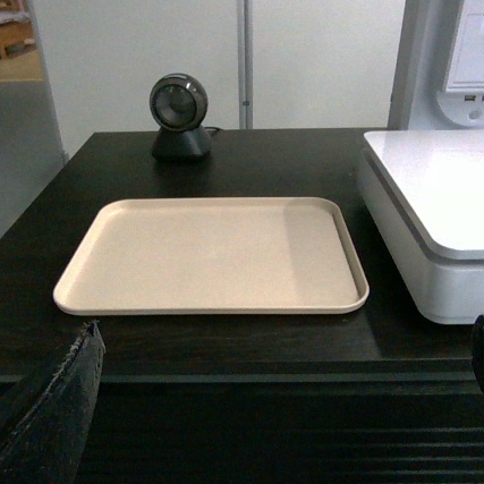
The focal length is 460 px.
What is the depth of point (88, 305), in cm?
43.7
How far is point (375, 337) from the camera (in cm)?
39.5
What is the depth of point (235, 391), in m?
0.388
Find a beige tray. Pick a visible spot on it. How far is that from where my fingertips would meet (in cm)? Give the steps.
Where the fingertips would meet: pixel (284, 336), depth ≈ 10.0 cm
Beige tray: pixel (156, 256), depth ≈ 50.9 cm
Forward = object depth − fingertip depth = 50.9 − 10.0 = 40.9 cm
Right of the fingertips ≈ -10.7 cm
Down from the fingertips ≈ 0.4 cm
Distance = √(forward² + right² + down²) = √(40.9² + (-10.7)² + 0.4²) = 42.3 cm
